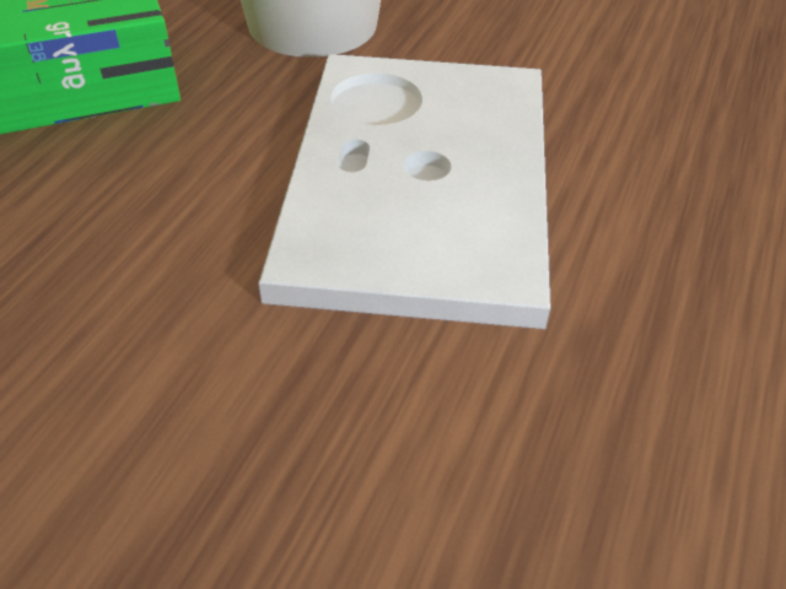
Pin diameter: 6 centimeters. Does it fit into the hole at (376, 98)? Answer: nope
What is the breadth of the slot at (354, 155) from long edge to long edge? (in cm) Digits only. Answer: 1
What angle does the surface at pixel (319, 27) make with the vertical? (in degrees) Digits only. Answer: 6
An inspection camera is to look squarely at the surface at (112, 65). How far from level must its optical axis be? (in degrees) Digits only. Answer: 0
